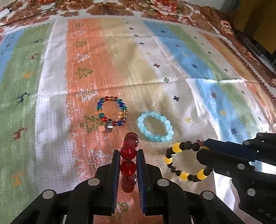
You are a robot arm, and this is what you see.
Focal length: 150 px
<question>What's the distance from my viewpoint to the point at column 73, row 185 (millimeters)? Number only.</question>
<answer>179</answer>
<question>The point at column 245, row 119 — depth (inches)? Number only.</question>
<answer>14.3</answer>
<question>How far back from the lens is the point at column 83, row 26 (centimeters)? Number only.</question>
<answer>43.9</answer>
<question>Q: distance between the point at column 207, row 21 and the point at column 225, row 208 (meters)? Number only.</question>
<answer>1.137</answer>
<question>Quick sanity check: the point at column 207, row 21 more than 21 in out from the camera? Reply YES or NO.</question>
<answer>YES</answer>
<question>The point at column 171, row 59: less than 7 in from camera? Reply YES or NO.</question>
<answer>NO</answer>
